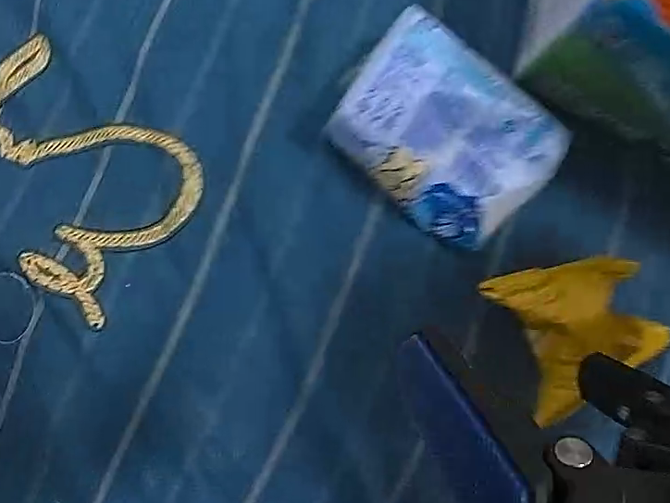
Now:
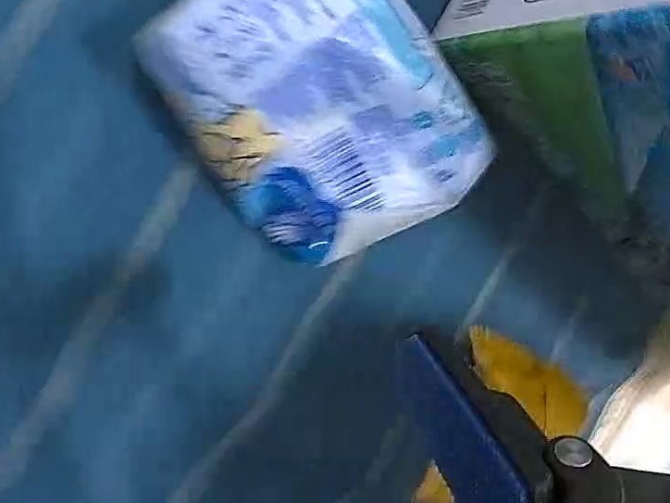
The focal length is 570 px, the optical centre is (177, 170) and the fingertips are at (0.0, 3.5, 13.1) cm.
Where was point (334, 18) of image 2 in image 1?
[435, 78]
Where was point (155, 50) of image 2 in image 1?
[336, 128]
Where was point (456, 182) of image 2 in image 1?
[548, 161]
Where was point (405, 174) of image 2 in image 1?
[511, 165]
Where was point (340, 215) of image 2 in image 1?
[475, 203]
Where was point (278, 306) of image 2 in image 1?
[456, 284]
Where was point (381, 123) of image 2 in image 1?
[484, 136]
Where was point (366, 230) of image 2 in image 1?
[496, 209]
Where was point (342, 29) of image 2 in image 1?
[441, 82]
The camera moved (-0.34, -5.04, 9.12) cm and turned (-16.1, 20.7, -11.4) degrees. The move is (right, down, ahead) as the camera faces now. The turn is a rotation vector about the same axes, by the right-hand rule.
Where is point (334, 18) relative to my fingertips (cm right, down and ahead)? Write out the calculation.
In image 1: (435, 78)
Lens distortion: too large to triangulate
Depth ≈ 15.0 cm
Right of the camera ≈ 4.4 cm
Down from the camera ≈ -4.2 cm
From the fingertips = (right, down, depth) - fingertips = (4.4, -4.2, 15.0) - (0.0, 3.5, 13.1) = (4.4, -7.7, 1.9) cm
Would the fingertips close on that exact spot? no
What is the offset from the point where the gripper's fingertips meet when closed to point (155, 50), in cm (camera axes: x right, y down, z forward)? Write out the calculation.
In image 1: (336, 128)
Lens distortion: small
Without the rotation = (336, 128) rotated by (16.1, -20.7, 11.4) degrees = (151, -24)
Parallax in y = -24 - 50 = -74 px
Pixels from centre = -24 - 170 = -194 px
Depth = (focal length · move down - pixels from centre · move ahead) / parallax = (570 · (-5.04) - (-194) · 9.12) / (-74) = (-2872.8 - (-1769.28)) / (-74) = -1103.52 / (-74) = 14.9 cm
Right of the camera = (x - centre x) · depth / focal length = (155 - 177) · 14.9 / 570 = -0.6 cm
Down from the camera = (y - centre y) · depth / focal length = (50 - 170) · 14.9 / 570 = -3.1 cm
From the fingertips = (right, down, depth) - fingertips = (-0.6, -3.1, 14.9) - (0.0, 3.5, 13.1) = (-0.6, -6.6, 1.8) cm
Would the fingertips close on that exact spot? no
